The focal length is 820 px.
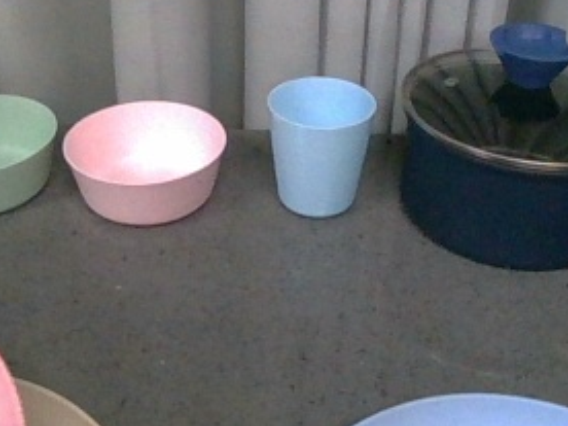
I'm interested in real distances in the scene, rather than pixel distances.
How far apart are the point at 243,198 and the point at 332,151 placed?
8.7 cm

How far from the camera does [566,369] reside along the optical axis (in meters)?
0.477

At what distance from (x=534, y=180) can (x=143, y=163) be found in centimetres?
28.9

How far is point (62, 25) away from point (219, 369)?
34.2 centimetres

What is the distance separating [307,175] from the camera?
564 millimetres

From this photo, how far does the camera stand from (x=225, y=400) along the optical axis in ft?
1.473

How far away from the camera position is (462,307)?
0.515 m

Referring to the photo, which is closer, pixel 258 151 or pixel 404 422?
pixel 404 422

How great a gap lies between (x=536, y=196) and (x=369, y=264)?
0.114 m

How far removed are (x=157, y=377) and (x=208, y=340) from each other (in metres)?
0.039

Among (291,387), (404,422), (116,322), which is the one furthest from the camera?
(116,322)

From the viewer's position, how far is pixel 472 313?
1.678ft

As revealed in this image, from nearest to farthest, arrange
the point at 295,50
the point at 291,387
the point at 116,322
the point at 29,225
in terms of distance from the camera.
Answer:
the point at 291,387, the point at 116,322, the point at 29,225, the point at 295,50

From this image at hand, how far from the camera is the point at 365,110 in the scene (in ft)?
1.905

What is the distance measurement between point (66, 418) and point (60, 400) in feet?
0.036

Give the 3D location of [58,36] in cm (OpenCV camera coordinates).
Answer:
(-18.6, -14.6, 66.2)

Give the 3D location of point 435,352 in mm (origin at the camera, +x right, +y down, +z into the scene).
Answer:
(87, 80, 483)

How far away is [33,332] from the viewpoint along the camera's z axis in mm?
486

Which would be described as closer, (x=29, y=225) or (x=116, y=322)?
(x=116, y=322)

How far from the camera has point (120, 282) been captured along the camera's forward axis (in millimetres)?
524

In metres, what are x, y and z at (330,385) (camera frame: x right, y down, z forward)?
(0.025, 0.094, 0.460)

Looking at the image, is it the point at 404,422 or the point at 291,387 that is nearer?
the point at 404,422

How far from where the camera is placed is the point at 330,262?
21.50 inches
